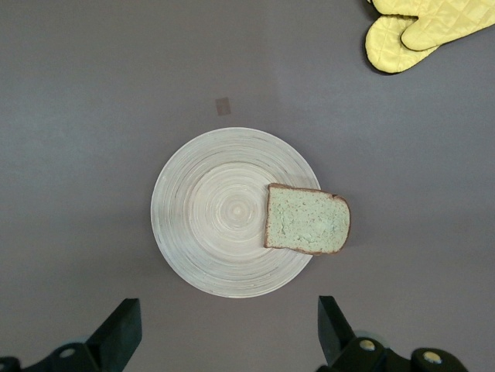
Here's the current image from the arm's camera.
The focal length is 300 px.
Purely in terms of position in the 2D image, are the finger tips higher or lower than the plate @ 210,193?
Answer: The finger tips are lower in the 2D image.
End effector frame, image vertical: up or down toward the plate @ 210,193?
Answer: Up, toward the plate @ 210,193.
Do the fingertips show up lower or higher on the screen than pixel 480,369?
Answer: The fingertips are higher in the photo.
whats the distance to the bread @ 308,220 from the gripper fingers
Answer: 14.1 in away.
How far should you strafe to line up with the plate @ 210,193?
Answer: Roughly 2.4 in left.
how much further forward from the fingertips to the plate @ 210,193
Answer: About 15.1 in, forward only.
